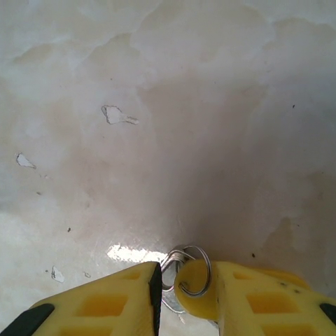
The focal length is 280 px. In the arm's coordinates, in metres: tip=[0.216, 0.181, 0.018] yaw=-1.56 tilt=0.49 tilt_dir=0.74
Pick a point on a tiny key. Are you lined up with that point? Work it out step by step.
Tiny key: at (196, 298)
Where the gripper would land: (194, 265)
Error right in the picture: about 0.001 m
Error up in the picture: about -0.011 m
Picture right, in the arm's axes = (cos(yaw), sin(yaw)) = (cos(-1.56), sin(-1.56)) = (0.011, -1.000)
Picture up, in the arm's axes = (-sin(yaw), cos(yaw)) = (1.000, 0.011)
Move = error right * picture right + error up * picture up = 0.001 * (0.011, -1.000) + (-0.011) * (1.000, 0.011) = (-0.011, -0.001) m
Goal = tip + move = (0.216, 0.181) + (-0.011, -0.001) = (0.205, 0.180) m
Length of the move = sqrt((-0.011)^2 + (-0.001)^2) = 0.011 m
Lined up (within 0.02 m)? 0.011 < 0.02, so yes
